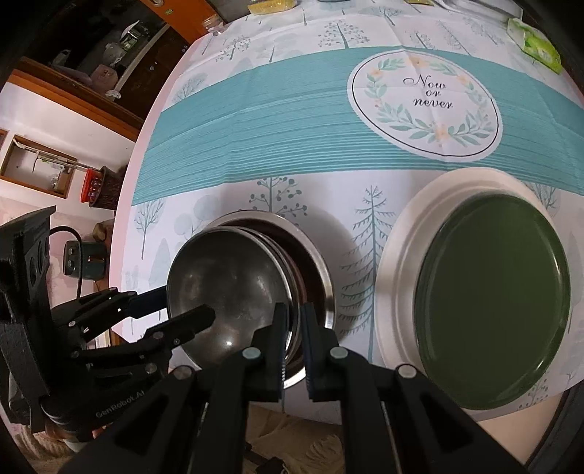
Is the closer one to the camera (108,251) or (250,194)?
(250,194)

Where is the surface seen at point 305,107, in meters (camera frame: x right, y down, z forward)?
(0.015, -0.175, 0.231)

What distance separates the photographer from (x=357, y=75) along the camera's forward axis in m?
0.21

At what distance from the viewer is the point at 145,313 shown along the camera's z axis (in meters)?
0.15

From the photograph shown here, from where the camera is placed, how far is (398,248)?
0.16 meters

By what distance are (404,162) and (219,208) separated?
0.21 m

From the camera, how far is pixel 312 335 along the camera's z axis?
9.1 centimetres

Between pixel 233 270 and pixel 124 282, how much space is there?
315 mm

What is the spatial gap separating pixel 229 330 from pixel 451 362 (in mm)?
173

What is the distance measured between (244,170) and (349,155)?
0.399 ft

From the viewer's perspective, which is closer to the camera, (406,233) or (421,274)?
(421,274)

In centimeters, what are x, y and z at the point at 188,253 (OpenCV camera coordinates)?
(-8.1, 0.2, 16.0)

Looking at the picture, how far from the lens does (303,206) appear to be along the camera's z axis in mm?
215

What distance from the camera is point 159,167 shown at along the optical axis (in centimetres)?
31.9

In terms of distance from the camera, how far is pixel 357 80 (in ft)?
0.70

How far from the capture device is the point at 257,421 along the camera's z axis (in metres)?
0.19

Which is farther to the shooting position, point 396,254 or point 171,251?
point 171,251

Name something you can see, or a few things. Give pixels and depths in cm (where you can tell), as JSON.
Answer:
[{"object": "white plate", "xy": [402, 233], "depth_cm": 16.3}, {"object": "green plate", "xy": [493, 299]}]
